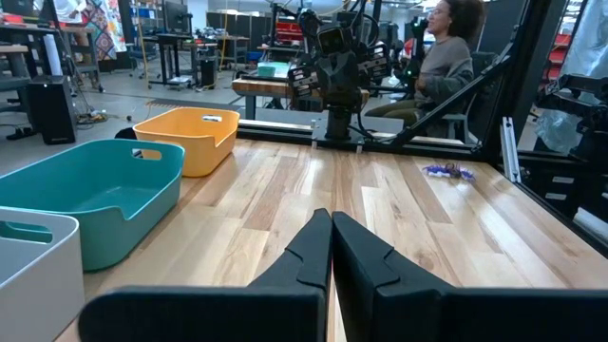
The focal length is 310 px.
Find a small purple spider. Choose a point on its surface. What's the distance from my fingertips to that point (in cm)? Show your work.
Where the fingertips would meet: pixel (334, 227), depth ≈ 11.0 cm
Small purple spider: pixel (452, 171), depth ≈ 65.1 cm
Ahead = object depth - fingertip depth = 65.1 - 11.0 = 54.1 cm
Right of the fingertips ≈ 30.2 cm
Down from the fingertips ≈ -2.3 cm
Total distance = √(ahead² + right² + down²) = √(54.1² + 30.2² + (-2.3)²) = 62.0 cm
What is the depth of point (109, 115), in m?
3.786
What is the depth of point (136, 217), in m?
0.337
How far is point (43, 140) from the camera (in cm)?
291.8
